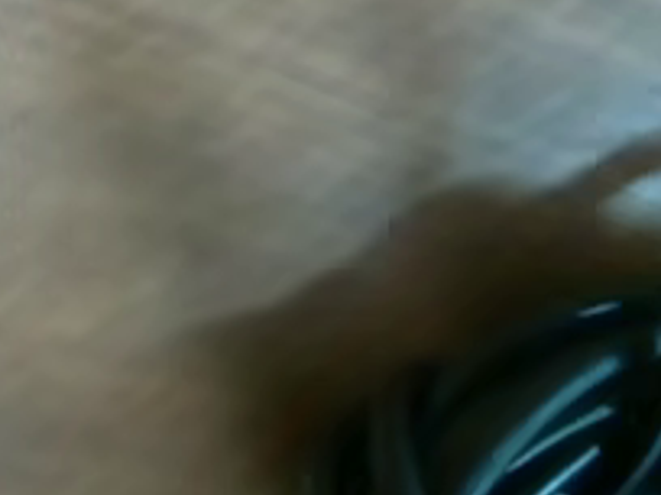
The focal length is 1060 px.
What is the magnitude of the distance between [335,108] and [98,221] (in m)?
0.022

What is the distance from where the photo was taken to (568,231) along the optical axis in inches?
4.02

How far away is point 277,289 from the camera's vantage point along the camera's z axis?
94 mm

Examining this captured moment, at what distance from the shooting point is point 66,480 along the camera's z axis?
93 millimetres

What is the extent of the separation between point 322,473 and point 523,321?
24 mm

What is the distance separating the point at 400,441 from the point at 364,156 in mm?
25

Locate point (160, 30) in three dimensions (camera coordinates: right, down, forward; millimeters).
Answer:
(-14, -18, 86)

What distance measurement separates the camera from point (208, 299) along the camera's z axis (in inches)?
3.65

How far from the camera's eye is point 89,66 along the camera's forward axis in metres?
0.085

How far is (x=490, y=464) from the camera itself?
0.092m

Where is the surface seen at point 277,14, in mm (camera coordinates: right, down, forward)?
(-4, -20, 89)

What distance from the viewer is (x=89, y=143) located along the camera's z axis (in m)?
0.087

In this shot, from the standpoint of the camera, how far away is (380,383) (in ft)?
0.324

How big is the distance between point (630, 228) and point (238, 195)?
1.58 inches

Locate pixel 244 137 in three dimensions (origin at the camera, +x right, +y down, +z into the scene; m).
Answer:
(-0.007, -0.009, 0.090)

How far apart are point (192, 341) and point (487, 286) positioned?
0.029 m

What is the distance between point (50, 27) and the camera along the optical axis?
84 millimetres

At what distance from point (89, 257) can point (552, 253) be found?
0.044 m
